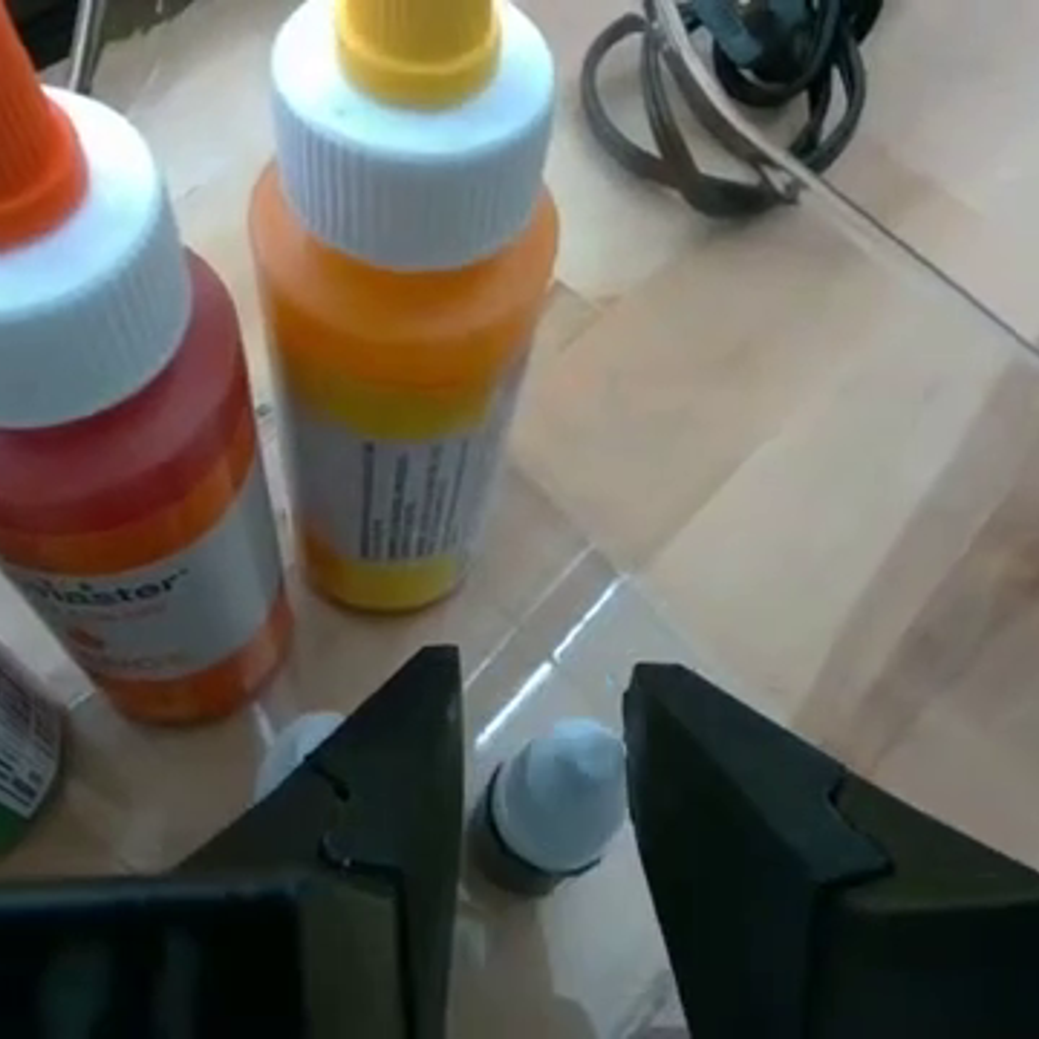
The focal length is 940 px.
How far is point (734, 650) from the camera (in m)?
0.17
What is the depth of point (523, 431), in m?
0.19
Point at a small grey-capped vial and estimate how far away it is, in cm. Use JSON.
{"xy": [555, 795], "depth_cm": 12.0}
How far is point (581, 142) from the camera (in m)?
0.23
